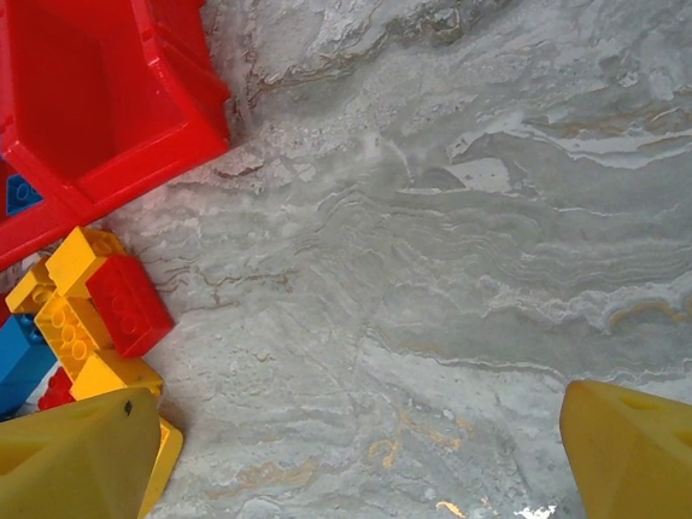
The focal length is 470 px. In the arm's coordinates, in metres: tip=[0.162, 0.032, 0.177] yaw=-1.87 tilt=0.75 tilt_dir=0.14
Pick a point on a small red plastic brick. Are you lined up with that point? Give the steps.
Small red plastic brick: pixel (127, 301)
Going straight down, the gripper lands at: (478, 362)
Offset right in the image ≈ -0.219 m
Offset up in the image ≈ 0.040 m
Image right, in the arm's axes = (cos(yaw), sin(yaw)) = (cos(-1.87), sin(-1.87)) = (-0.295, -0.956)
Image up, in the arm's axes = (-sin(yaw), cos(yaw)) = (0.956, -0.295)
Move = offset right × image right + offset up × image up = -0.219 × (-0.295, -0.956) + 0.040 × (0.956, -0.295) = (0.103, 0.198) m
Goal = tip + move = (0.162, 0.032) + (0.103, 0.198) = (0.265, 0.230) m
Length of the move = √(0.103² + 0.198²) = 0.223 m
Lined up (within 0.02 m)? 0.223 ≥ 0.02, so no
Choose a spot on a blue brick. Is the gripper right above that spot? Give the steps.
Blue brick: pixel (17, 359)
Going straight down, the gripper lands at: (478, 362)
Offset right in the image ≈ -0.307 m
Offset up in the image ≈ 0.005 m
Image right, in the arm's axes = (cos(yaw), sin(yaw)) = (cos(-1.87), sin(-1.87)) = (-0.295, -0.956)
Image up, in the arm's axes = (-sin(yaw), cos(yaw)) = (0.956, -0.295)
Move = offset right × image right + offset up × image up = -0.307 × (-0.295, -0.956) + 0.005 × (0.956, -0.295) = (0.095, 0.292) m
Goal = tip + move = (0.162, 0.032) + (0.095, 0.292) = (0.257, 0.324) m
Length of the move = √(0.095² + 0.292²) = 0.307 m
Lined up (within 0.02 m)? 0.307 ≥ 0.02, so no
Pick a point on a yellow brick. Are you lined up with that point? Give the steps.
Yellow brick: pixel (86, 248)
Going straight down, the gripper lands at: (478, 362)
Offset right in the image ≈ -0.250 m
Offset up in the image ≈ 0.077 m
Image right, in the arm's axes = (cos(yaw), sin(yaw)) = (cos(-1.87), sin(-1.87)) = (-0.295, -0.956)
Image up, in the arm's axes = (-sin(yaw), cos(yaw)) = (0.956, -0.295)
Move = offset right × image right + offset up × image up = -0.250 × (-0.295, -0.956) + 0.077 × (0.956, -0.295) = (0.147, 0.216) m
Goal = tip + move = (0.162, 0.032) + (0.147, 0.216) = (0.309, 0.248) m
Length of the move = √(0.147² + 0.216²) = 0.261 m
Lined up (within 0.02 m)? 0.261 ≥ 0.02, so no
